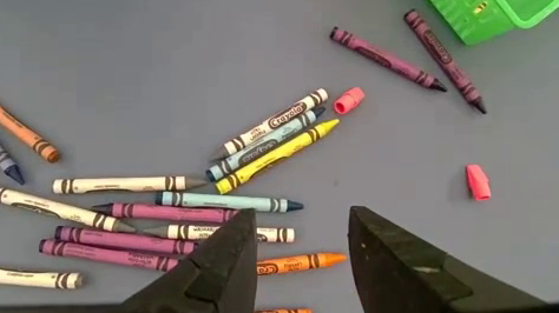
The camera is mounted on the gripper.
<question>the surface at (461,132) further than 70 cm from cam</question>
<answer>No.</answer>
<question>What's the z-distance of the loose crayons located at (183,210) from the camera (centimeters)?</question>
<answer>23.0 cm.</answer>
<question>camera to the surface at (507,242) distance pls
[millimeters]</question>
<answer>268 mm.</answer>
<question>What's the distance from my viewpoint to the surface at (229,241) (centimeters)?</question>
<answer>8.2 cm.</answer>
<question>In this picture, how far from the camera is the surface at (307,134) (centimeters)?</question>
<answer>25.0 cm.</answer>
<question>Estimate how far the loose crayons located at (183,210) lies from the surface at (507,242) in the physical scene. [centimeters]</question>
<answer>22.1 cm.</answer>
